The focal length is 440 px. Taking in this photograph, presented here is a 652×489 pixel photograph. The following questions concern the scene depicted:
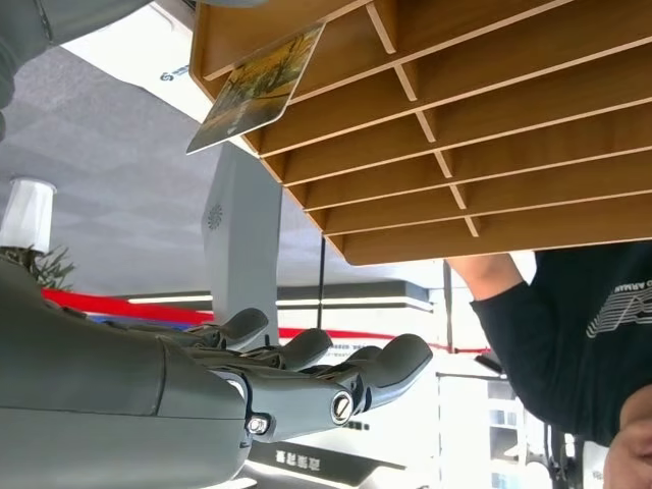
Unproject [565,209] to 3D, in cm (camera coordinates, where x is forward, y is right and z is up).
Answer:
(25.4, 13.3, 1.9)

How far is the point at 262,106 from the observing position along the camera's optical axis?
173 mm

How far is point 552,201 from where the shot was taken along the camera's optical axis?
0.765 ft

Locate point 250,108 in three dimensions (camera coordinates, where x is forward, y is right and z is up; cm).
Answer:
(17.8, -3.1, 5.6)

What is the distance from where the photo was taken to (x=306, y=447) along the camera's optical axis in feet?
18.81

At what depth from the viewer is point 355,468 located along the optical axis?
541.0 cm

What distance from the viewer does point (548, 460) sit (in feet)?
5.93

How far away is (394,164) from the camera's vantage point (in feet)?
0.87

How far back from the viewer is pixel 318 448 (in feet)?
18.62

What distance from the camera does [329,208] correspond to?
0.31 m

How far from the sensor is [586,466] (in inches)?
67.65

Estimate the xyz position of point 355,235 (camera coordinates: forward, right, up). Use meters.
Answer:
(0.328, 0.021, 0.006)
